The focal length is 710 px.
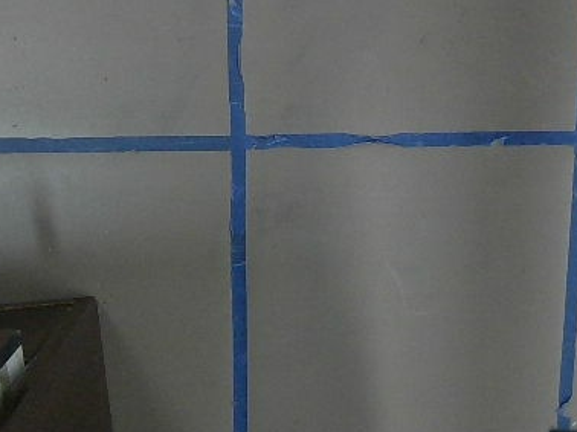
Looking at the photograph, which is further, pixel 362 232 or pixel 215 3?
pixel 362 232

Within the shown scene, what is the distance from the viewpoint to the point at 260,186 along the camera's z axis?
484 millimetres

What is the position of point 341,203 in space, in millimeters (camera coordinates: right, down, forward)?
(36, -9, 490)

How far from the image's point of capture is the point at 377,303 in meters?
0.505

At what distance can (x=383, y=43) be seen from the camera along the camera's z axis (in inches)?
18.64

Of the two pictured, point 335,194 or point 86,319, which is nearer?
point 86,319

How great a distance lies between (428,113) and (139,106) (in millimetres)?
195

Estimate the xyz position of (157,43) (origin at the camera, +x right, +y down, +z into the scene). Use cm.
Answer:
(-8.6, -11.3, 46.2)

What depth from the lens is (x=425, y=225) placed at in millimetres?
498

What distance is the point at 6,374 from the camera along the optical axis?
1.121 ft

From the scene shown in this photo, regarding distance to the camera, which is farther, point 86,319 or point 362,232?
point 362,232

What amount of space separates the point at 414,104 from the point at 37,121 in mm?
253

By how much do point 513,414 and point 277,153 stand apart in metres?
0.259

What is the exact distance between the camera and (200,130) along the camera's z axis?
0.474m

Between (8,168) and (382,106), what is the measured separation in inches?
10.01

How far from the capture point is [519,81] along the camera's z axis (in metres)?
0.485

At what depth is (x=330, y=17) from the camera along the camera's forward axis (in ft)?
1.534

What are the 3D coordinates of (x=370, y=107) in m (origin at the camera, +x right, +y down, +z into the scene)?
(0.055, -0.074, 0.480)

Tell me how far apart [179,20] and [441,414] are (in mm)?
334

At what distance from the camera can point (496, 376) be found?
522mm

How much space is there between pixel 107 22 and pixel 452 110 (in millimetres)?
238
